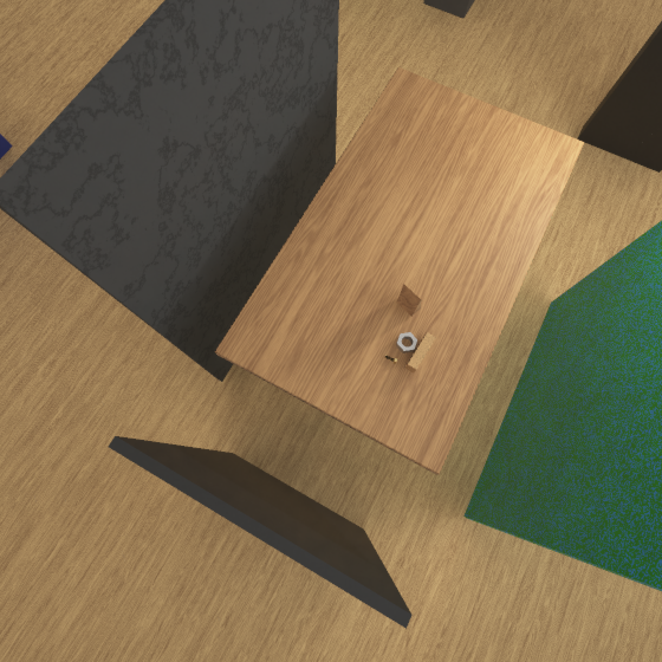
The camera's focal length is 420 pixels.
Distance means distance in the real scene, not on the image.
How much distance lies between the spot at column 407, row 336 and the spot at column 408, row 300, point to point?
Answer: 75 mm.
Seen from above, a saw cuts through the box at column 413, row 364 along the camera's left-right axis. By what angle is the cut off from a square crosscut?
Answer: 32°.
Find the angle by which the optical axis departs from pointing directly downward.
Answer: 18°.
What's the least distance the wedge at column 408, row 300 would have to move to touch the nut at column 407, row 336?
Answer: 43 mm.
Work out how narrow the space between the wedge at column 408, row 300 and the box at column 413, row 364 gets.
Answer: 52 mm.
